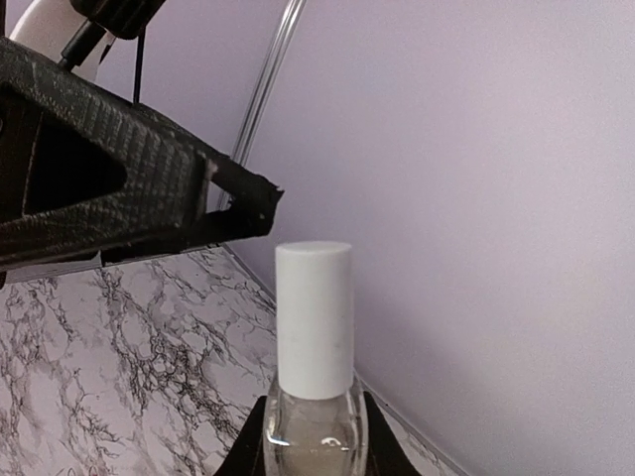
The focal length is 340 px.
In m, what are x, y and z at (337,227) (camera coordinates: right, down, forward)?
(0.062, -0.016, 0.718)

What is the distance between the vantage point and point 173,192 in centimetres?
6.2

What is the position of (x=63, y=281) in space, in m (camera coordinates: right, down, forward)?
(-0.519, 0.098, 0.595)

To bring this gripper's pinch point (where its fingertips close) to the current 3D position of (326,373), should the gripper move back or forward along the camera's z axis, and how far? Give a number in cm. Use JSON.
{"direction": "back", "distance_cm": 3.0}

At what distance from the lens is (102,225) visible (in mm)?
62

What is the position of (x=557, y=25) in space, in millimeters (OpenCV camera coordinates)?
(408, -344, 383)

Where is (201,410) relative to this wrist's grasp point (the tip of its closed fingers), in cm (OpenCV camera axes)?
(-17.9, 24.1, 40.8)

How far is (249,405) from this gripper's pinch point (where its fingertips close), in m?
0.529

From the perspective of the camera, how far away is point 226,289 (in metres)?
0.794

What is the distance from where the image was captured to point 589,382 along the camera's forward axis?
0.401m

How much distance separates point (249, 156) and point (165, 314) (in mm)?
457

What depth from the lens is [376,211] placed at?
2.150ft

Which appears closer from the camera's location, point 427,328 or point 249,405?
point 249,405

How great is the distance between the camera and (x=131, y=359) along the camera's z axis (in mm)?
526

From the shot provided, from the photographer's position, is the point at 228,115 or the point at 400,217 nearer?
the point at 400,217

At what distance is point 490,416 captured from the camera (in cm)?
52.4

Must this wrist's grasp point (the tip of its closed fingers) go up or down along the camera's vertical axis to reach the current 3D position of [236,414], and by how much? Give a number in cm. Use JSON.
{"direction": "down", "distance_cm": 25.4}

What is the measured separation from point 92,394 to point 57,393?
2.43 inches

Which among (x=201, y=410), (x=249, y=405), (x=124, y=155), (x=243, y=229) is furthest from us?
(x=249, y=405)

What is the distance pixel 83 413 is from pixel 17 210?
0.506 m

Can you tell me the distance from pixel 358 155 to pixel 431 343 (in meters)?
0.395

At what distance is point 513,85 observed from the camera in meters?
0.455

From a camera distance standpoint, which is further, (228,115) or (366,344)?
(228,115)

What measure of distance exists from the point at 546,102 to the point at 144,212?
58.4cm

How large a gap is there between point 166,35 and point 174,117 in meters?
0.189

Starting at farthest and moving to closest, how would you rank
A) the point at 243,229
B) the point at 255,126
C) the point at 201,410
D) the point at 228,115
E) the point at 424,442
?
the point at 255,126 > the point at 228,115 > the point at 424,442 > the point at 201,410 > the point at 243,229

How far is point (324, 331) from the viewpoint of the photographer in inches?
2.44
